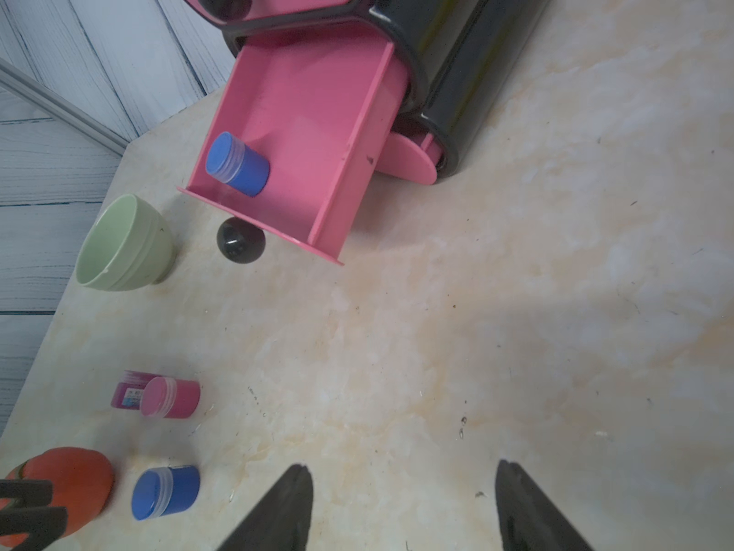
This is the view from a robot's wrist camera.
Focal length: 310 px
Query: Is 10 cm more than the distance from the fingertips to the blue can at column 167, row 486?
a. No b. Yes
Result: a
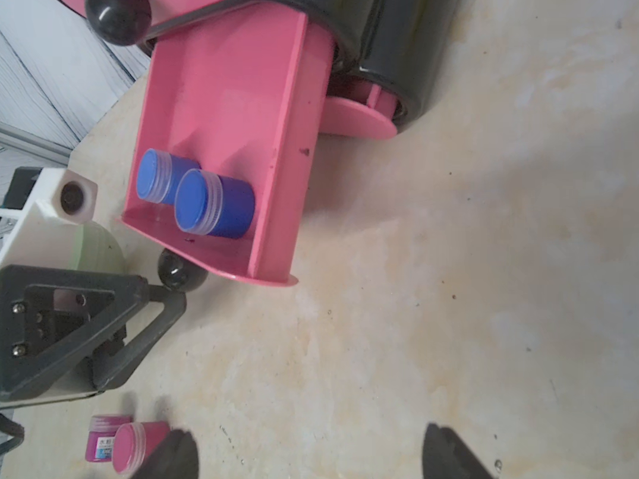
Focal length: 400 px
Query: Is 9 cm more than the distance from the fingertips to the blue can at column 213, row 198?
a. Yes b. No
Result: b
